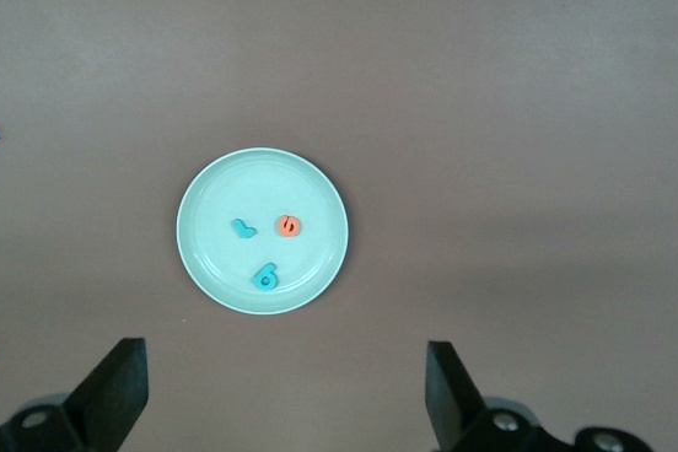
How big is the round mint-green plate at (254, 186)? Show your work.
True span ≈ 19.8 cm
Edges: (177, 230), (348, 230)
Span in the image = 348 − 177 = 171 px
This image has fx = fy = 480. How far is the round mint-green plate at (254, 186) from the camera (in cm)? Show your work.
Depth = focal length × true span / span in the image = 480 × 19.8 / 171 = 55.6 cm
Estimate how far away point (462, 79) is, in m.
0.55
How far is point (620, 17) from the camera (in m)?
0.54
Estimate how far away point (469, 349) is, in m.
0.60
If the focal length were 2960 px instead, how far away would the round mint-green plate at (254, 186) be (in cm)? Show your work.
Depth = focal length × true span / span in the image = 2960 × 19.8 / 171 = 342.7 cm
